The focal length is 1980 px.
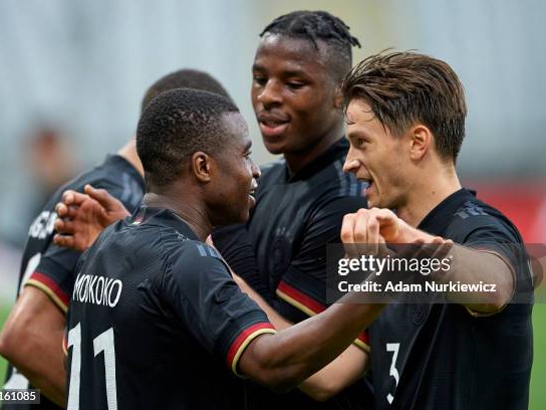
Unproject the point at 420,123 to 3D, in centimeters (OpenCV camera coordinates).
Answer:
(54, -30, 729)

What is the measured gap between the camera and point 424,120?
24.0 feet

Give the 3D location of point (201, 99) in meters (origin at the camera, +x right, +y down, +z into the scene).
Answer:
(-0.26, -0.38, 7.10)

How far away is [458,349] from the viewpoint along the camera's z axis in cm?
667

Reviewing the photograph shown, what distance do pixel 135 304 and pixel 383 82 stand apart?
157 cm

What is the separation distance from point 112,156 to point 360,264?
13.0ft

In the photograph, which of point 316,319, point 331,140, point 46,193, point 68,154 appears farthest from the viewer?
point 68,154

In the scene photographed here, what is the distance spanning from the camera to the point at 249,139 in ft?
23.8

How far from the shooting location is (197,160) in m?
6.94

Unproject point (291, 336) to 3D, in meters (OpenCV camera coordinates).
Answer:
(0.06, 0.40, 6.00)

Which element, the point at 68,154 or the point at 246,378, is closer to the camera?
the point at 246,378

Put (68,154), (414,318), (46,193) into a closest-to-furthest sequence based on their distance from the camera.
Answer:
(414,318) → (46,193) → (68,154)

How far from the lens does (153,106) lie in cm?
711

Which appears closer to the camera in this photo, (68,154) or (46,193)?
(46,193)

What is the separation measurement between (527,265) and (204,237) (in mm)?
1204

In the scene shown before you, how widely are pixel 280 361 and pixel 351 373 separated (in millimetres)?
1927

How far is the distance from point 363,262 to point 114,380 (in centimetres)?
101

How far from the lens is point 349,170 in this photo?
7.53 metres

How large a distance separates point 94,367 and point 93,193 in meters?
1.75

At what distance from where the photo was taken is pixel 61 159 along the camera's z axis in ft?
85.0

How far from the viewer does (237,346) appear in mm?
6051

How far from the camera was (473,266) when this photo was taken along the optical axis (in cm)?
605
